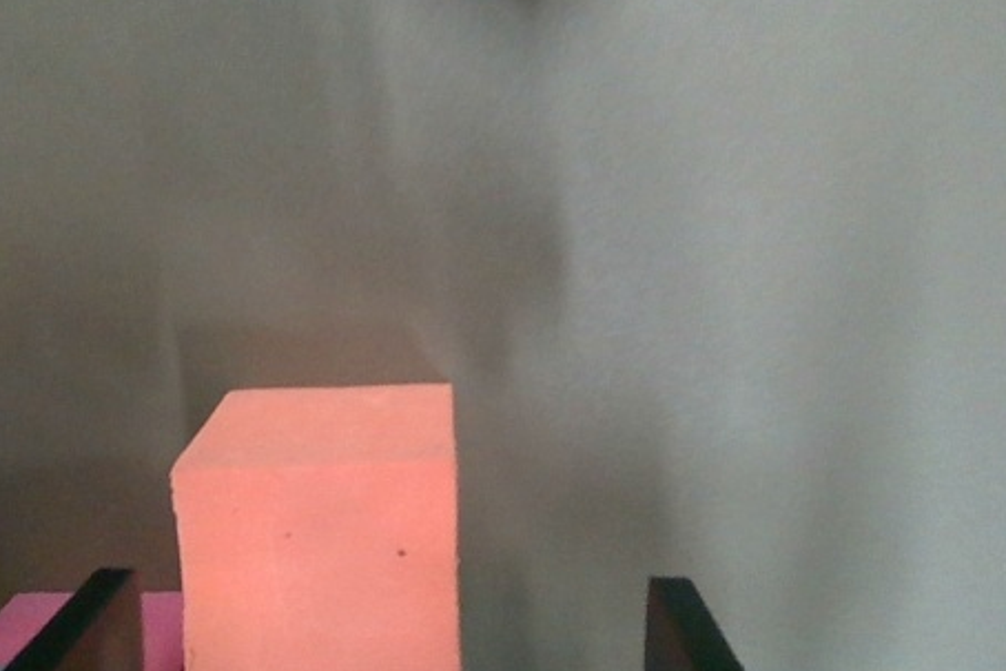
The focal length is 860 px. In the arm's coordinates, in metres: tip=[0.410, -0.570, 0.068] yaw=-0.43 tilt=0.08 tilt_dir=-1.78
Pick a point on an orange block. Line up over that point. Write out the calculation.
Orange block: pixel (324, 541)
Where the gripper would land: (399, 574)
Error right in the image ≈ -0.016 m
Error up in the image ≈ 0.008 m
Image right, in the arm's axes = (cos(yaw), sin(yaw)) = (cos(-0.43), sin(-0.43)) = (0.909, -0.417)
Image up, in the arm's axes = (-sin(yaw), cos(yaw)) = (0.417, 0.909)
Move = error right × image right + error up × image up = -0.016 × (0.909, -0.417) + 0.008 × (0.417, 0.909) = (-0.011, 0.014) m
Goal = tip + move = (0.410, -0.570) + (-0.011, 0.014) = (0.399, -0.556) m
Length of the move = √((-0.011)² + 0.014²) = 0.018 m
Lined up already (within 0.02 m)? 0.018 < 0.02, so yes
